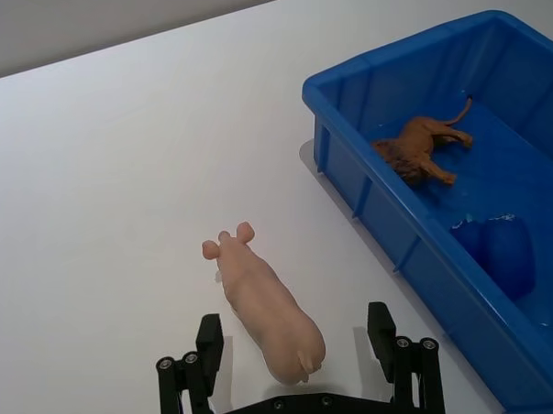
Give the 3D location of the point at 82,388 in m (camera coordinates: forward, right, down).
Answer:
(0.200, -0.106, 0.100)

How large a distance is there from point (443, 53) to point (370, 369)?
22.4 centimetres

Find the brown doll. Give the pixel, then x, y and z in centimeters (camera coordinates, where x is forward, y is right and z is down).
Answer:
(424,147), at (24.4, 10.1, -4.0)

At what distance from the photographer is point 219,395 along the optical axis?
0.200 m

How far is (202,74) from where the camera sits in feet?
1.124

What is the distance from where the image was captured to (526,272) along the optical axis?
0.193 metres

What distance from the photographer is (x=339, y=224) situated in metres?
0.252

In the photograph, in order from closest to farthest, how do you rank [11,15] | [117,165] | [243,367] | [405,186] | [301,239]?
[405,186]
[243,367]
[301,239]
[117,165]
[11,15]

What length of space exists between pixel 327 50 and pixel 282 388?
1.008ft

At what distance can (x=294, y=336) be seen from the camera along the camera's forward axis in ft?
0.523

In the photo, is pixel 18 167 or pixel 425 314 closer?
pixel 425 314

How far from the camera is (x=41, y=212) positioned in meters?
0.262

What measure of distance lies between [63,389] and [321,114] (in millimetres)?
210

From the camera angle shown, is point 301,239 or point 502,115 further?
point 502,115

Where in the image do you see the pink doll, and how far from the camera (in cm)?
(262, 305), 16.9 cm

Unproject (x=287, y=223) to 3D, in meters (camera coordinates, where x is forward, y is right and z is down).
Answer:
(0.254, 0.008, 0.011)

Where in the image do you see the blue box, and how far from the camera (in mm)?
(420,223), 167 mm

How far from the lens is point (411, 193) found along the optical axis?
174 mm

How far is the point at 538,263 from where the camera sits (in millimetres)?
225

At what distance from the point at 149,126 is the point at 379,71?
0.190 metres
